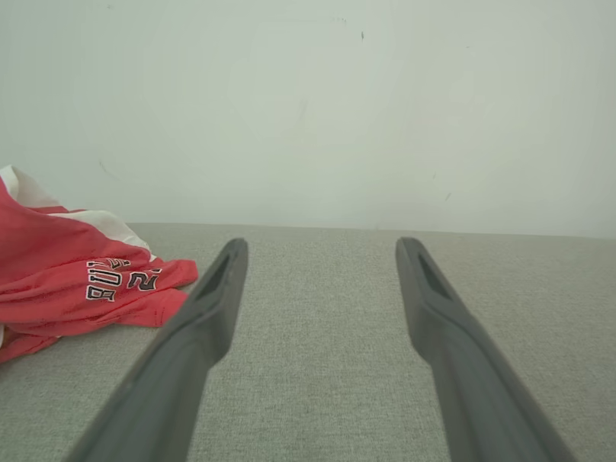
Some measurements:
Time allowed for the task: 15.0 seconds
Which is the far one, the surface at (468, 95) or the garment at (20, 284)? Reply in plain English.

Probably the surface at (468, 95).

In the actual world, the garment at (20, 284) is how far from the surface at (476, 415)? Reply in plain English.

roughly 28.1 cm

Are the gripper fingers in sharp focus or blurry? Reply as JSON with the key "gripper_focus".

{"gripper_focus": "blurry"}

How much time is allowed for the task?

The time allowed for the task is 15.0 seconds.

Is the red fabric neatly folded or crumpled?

The red fabric is crumpled.

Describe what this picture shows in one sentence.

Two dark gripper fingers reach over a plain greyish surface in front of a pale wall, with a bunched-up red and white piece of clothing with lettering on the left.

